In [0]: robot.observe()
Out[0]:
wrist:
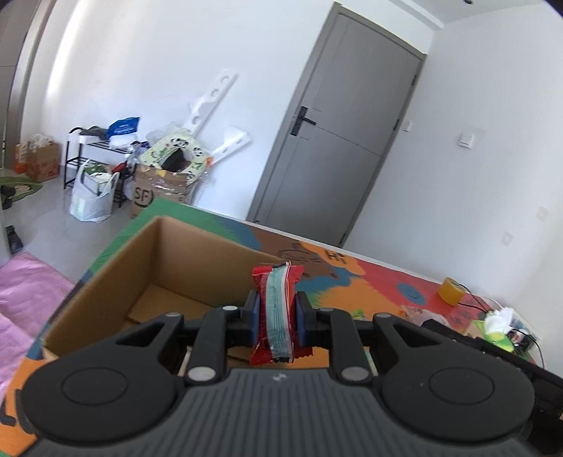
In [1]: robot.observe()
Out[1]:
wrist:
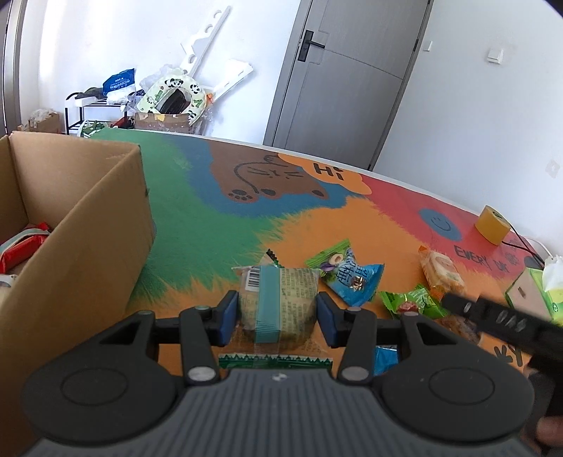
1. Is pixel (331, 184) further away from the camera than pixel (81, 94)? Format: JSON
{"result": false}
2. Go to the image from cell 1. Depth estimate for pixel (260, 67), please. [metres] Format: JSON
{"result_m": 1.46}
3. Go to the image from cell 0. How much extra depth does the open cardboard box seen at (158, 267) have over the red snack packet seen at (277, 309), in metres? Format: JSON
{"result_m": 0.17}
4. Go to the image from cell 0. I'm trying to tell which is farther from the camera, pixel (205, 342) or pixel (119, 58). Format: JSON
{"result": "pixel (119, 58)"}
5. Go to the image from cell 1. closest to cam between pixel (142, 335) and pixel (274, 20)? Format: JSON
{"result": "pixel (142, 335)"}
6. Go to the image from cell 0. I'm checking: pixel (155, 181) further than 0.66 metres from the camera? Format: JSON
{"result": true}
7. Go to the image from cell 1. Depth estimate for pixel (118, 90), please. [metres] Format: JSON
{"result_m": 1.37}
